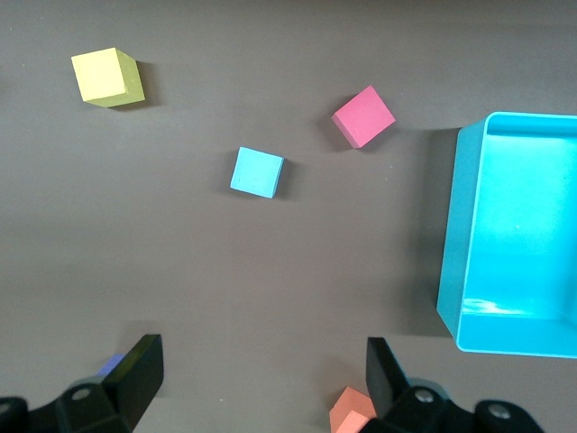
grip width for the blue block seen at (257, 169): 6 cm
